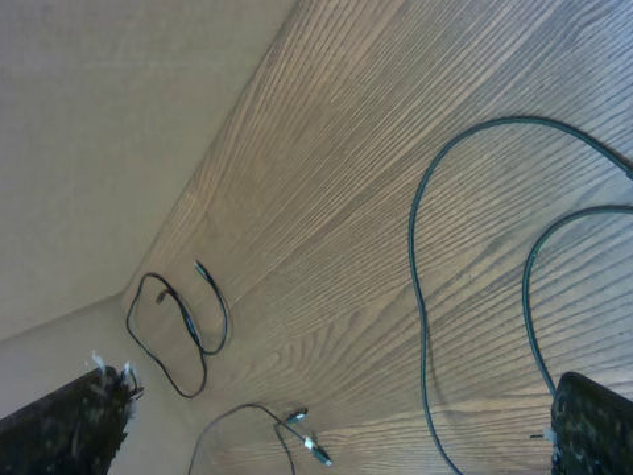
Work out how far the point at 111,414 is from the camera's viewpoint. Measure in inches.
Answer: approximately 3 in
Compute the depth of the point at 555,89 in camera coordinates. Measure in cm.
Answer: approximately 25 cm
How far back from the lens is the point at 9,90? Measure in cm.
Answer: approximately 30 cm
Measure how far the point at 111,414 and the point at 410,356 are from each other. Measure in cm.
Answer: approximately 36 cm
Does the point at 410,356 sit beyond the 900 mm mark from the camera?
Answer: no
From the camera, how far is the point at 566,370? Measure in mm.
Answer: approximately 308 mm
